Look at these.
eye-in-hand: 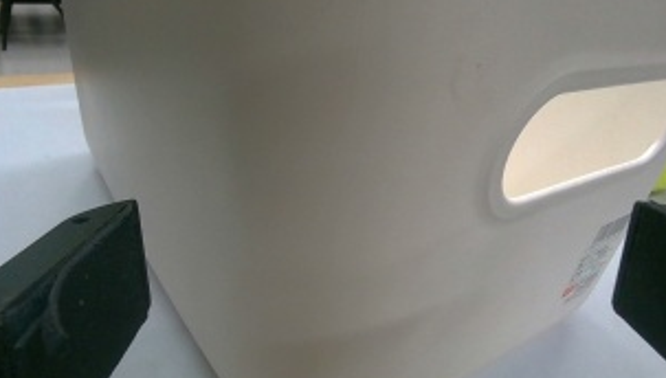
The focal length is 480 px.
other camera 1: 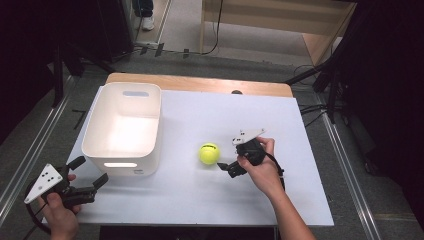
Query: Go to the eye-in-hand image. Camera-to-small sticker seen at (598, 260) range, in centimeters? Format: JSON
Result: {"answer_cm": 19}
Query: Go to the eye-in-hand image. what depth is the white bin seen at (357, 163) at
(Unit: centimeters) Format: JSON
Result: {"answer_cm": 9}
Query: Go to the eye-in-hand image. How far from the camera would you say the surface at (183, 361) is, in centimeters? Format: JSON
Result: {"answer_cm": 17}
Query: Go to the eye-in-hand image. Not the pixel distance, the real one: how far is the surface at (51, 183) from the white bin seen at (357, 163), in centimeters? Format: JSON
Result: {"answer_cm": 24}
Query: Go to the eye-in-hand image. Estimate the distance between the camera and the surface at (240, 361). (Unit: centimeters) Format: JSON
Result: {"answer_cm": 13}
